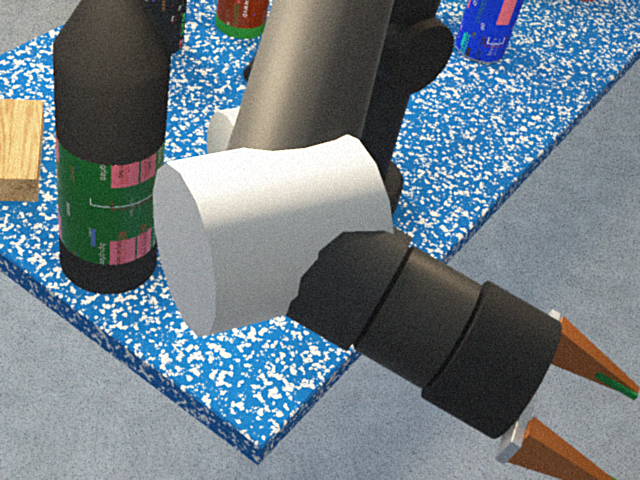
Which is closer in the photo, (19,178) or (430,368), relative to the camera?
(430,368)

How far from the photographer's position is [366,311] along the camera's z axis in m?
0.489

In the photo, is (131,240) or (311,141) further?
(131,240)

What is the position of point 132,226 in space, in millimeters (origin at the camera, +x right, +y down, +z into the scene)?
(-158, -11, 799)

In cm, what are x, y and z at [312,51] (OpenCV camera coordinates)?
(-0.4, -10.7, 53.7)

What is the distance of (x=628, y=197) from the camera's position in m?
2.330

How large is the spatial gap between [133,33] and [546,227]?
5.442 ft

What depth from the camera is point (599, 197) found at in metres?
2.310

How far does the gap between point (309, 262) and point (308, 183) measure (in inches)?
1.62

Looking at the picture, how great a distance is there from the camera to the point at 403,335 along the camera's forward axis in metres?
0.492

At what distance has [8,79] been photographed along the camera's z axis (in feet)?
3.397

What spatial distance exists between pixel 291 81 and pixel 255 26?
658mm

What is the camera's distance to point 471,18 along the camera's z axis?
1185 millimetres

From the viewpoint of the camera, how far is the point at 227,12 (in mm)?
1144

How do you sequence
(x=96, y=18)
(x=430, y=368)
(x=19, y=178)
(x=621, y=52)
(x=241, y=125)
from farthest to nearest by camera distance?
1. (x=621, y=52)
2. (x=19, y=178)
3. (x=96, y=18)
4. (x=241, y=125)
5. (x=430, y=368)

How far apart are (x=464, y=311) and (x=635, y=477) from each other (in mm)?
1416

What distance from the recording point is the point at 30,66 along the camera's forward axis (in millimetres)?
1058

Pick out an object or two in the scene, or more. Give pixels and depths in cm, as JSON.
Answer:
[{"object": "block", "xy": [20, 149], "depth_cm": 91.9}]
